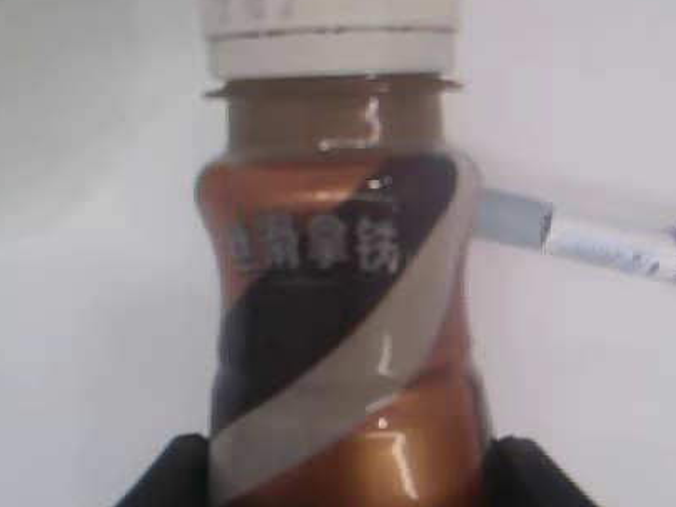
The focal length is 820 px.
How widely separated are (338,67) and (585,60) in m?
0.141

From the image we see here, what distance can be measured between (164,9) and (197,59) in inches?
0.59

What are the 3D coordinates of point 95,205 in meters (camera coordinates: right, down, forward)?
(-0.060, -0.012, 0.204)

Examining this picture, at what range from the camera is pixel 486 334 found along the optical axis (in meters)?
0.206

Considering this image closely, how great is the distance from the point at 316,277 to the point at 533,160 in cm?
13.4

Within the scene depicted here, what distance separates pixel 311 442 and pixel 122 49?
0.146m

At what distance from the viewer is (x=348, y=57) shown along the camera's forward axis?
9.1cm

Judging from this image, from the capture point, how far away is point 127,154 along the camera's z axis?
0.675 feet

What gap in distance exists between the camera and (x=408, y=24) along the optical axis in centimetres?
9.2

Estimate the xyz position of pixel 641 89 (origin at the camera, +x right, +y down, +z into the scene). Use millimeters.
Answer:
(78, -42, 214)

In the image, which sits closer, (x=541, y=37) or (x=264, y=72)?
(x=264, y=72)

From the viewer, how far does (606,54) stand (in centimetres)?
21.4

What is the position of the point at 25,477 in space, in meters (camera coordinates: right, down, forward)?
(-0.075, 0.054, 0.197)

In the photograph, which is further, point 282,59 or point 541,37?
point 541,37

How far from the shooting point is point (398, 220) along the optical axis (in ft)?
0.297

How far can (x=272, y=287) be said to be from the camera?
0.302 ft

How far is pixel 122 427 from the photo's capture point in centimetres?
20.0

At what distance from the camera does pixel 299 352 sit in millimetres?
92

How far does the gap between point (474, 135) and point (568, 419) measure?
0.248 ft

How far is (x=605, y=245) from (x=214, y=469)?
133 mm

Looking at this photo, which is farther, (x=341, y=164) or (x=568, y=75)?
(x=568, y=75)
